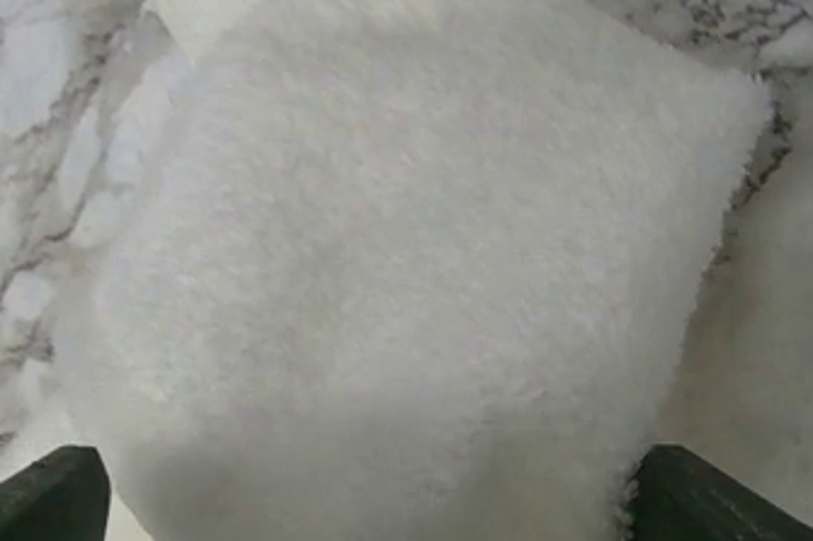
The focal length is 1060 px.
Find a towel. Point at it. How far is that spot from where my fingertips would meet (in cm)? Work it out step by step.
Where the fingertips would meet: pixel (367, 467), depth ≈ 14.9 cm
Towel: pixel (382, 306), depth ≈ 15.7 cm
Forward = object depth - fingertip depth = 15.7 - 14.9 = 0.8 cm
Right of the fingertips ≈ 0.2 cm
Down from the fingertips ≈ -2.3 cm
Straight-line distance = √(forward² + right² + down²) = √(0.8² + 0.2² + (-2.3)²) = 2.4 cm
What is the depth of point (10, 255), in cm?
29.7
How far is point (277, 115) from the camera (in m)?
0.171
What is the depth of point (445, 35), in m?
0.175
